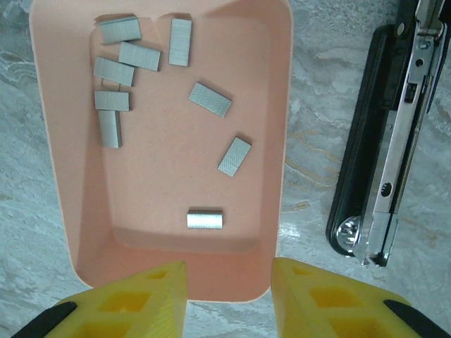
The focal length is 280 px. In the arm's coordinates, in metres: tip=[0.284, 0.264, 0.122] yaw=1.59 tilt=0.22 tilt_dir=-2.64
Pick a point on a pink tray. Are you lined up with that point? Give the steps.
Pink tray: at (127, 197)
Spot straight below the gripper: (243, 183)
Gap right in the picture ≈ -0.086 m
Gap up in the picture ≈ -0.012 m
Picture right, in the arm's axes = (cos(yaw), sin(yaw)) = (cos(1.59), sin(1.59)) = (-0.019, 1.000)
Picture up, in the arm's axes = (-sin(yaw), cos(yaw)) = (-1.000, -0.019)
Move = gap right · picture right + gap up · picture up = -0.086 · (-0.019, 1.000) + (-0.012) · (-1.000, -0.019) = (0.014, -0.086) m
Target = tip + move = (0.284, 0.264) + (0.014, -0.086) = (0.298, 0.178) m
Distance to move = √(0.014² + (-0.086)²) = 0.087 m
Lined up (within 0.02 m)? 0.087 ≥ 0.02, so no
